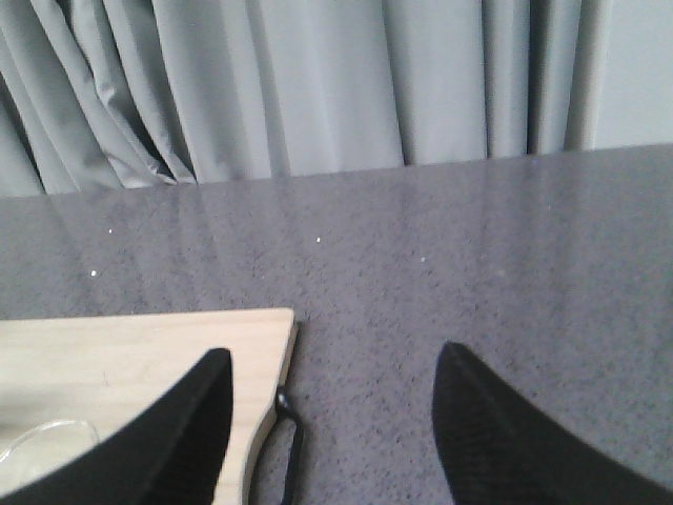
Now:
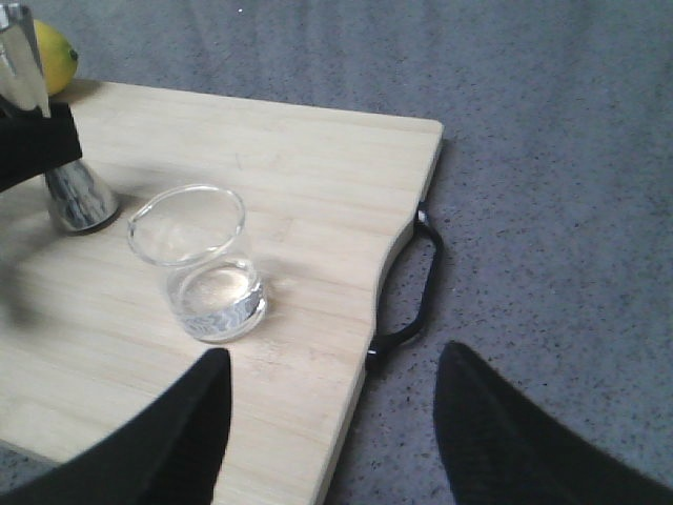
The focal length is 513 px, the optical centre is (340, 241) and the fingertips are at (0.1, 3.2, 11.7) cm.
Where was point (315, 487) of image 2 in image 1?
out of view
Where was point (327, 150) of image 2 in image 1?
[191, 354]
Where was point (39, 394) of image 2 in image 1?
out of view
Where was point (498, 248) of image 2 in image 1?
[352, 414]
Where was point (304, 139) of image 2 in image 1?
[169, 346]
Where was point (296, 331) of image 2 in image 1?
out of view
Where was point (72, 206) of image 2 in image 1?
out of view
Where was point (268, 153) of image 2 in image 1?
[135, 365]
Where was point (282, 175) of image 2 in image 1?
[149, 385]
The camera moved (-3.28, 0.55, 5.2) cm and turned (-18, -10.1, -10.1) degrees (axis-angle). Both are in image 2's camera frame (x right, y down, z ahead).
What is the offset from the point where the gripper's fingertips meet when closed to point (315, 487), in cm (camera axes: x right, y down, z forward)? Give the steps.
In image 1: out of view, so can't triangulate
Depth by eye ≈ 19.5 cm
Right of the camera = (x − centre x) × depth ÷ focal length = (315 − 340) × 19.5 ÷ 513 = -1.0 cm
Down from the camera = (y − centre y) × depth ÷ focal length = (487 − 241) × 19.5 ÷ 513 = 9.4 cm
Offset = (right, down, depth) − fingertips = (-1.0, 9.4, 19.5) − (0.1, 3.2, 11.7) = (-1.1, 6.2, 7.8) cm
Is that point where the fingertips would close? no
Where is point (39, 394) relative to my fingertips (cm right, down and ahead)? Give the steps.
In image 1: out of view, so can't triangulate
Depth by eye ≈ 23.4 cm
Right of the camera ≈ -13.6 cm
Down from the camera ≈ 6.9 cm
Offset = (right, down, depth) − fingertips = (-13.6, 6.9, 23.4) − (0.1, 3.2, 11.7) = (-13.7, 3.7, 11.7) cm
Is that point where the fingertips would close? no
